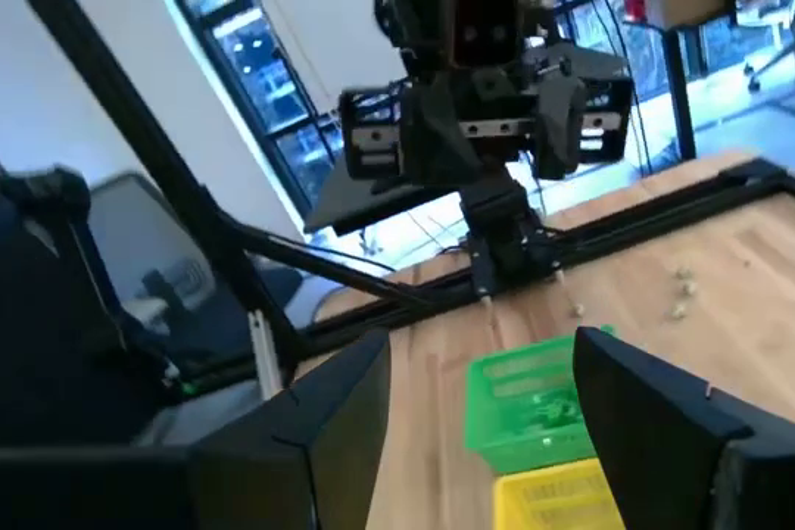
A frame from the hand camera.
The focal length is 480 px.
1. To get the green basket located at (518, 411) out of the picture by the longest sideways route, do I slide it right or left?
Left.
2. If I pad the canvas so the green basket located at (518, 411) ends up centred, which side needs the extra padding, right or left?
Right.
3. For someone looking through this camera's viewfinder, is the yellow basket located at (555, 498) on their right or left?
Right.
